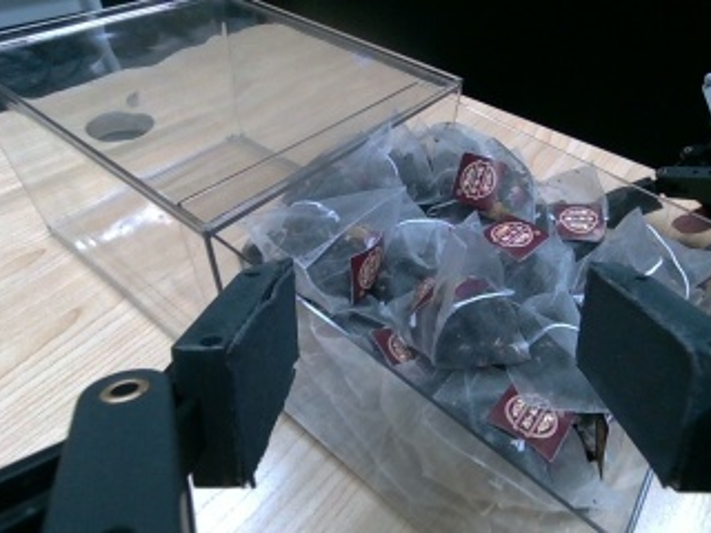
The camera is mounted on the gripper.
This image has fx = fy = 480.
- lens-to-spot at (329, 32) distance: 271 millimetres.
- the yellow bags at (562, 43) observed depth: Not in the image.
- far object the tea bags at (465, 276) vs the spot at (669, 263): The spot at (669, 263).
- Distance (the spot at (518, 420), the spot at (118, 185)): 159 millimetres.
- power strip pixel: Power strip not visible.
